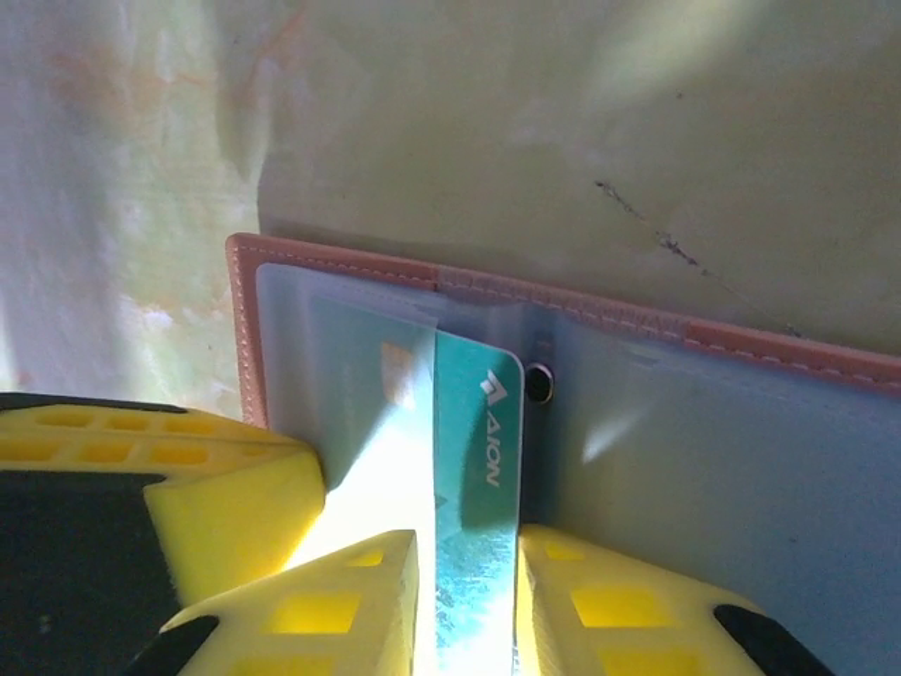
How far would the fingers have to move in a straight line to touch the teal credit card at pixel (x=486, y=424)?
[a] 2.3 centimeters
[b] 1.2 centimeters
[a] 2.3 centimeters

